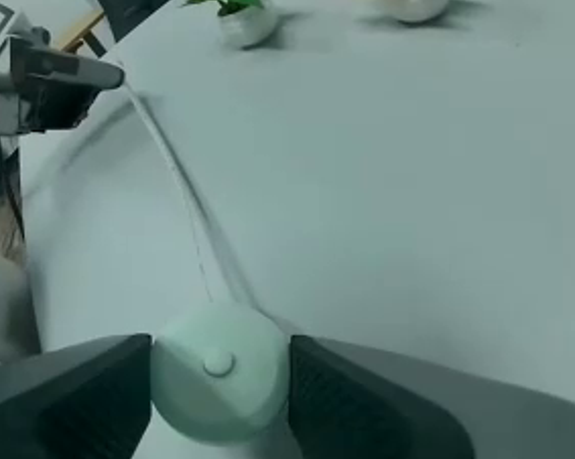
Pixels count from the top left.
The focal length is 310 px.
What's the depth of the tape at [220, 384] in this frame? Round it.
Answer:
10 centimetres
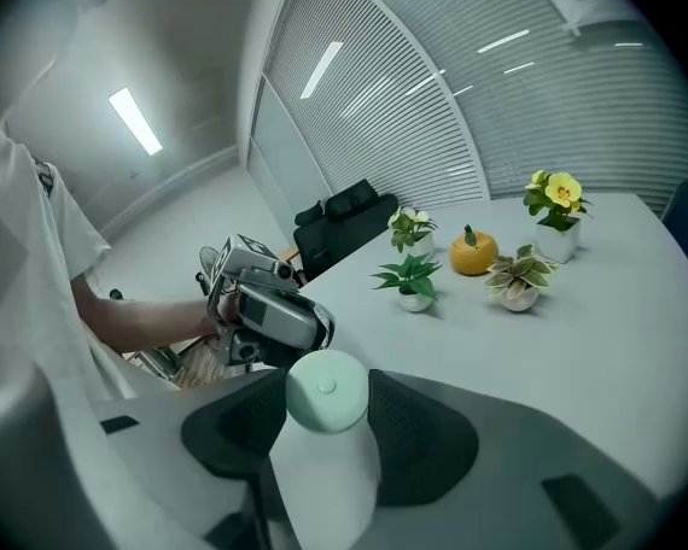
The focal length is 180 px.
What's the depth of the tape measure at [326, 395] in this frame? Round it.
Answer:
9 centimetres
